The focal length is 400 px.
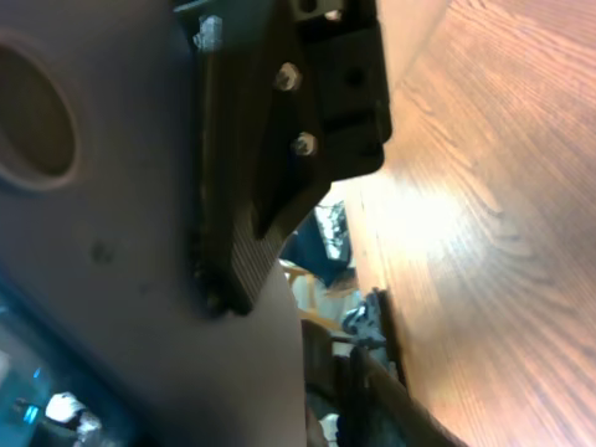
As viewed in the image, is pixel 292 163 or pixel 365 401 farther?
pixel 292 163

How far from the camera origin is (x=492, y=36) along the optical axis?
58.6 cm

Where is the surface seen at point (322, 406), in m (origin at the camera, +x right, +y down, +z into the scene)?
(0.025, 0.188, 0.415)

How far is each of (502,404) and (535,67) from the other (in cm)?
37.7

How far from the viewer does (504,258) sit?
1.366ft

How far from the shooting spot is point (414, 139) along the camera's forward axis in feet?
2.272

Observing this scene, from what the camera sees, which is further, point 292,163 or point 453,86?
point 453,86

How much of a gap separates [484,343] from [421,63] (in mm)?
566

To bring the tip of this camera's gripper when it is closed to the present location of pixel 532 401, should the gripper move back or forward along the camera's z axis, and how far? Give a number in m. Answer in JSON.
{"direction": "forward", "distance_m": 0.239}

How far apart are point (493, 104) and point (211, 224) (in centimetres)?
55.5

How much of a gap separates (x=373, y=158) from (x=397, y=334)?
0.442m

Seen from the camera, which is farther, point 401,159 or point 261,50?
point 401,159

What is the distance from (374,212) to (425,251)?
19.1cm

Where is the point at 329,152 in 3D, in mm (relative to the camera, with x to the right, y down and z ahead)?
(10, -23, 132)

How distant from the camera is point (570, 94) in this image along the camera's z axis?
1.361ft

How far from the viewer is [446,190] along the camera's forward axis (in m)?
0.552

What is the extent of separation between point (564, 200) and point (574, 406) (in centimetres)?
17.8

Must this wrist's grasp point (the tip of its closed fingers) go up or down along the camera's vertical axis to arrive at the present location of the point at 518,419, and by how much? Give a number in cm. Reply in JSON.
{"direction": "down", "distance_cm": 12.8}

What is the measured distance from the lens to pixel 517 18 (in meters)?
0.550

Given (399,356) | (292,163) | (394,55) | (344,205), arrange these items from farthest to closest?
1. (394,55)
2. (344,205)
3. (399,356)
4. (292,163)

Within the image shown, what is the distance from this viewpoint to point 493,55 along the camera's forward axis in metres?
0.565

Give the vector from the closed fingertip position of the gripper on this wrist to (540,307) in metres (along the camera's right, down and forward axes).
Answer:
(0.216, 0.039, 0.263)

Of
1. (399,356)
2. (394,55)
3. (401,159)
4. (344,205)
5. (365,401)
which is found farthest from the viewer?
(394,55)

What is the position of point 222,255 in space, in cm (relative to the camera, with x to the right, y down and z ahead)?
(-1.2, 0.5, 6.3)

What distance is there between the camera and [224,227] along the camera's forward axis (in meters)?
0.064

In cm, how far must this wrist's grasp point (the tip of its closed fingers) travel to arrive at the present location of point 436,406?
39.6

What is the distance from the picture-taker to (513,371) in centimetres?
35.9
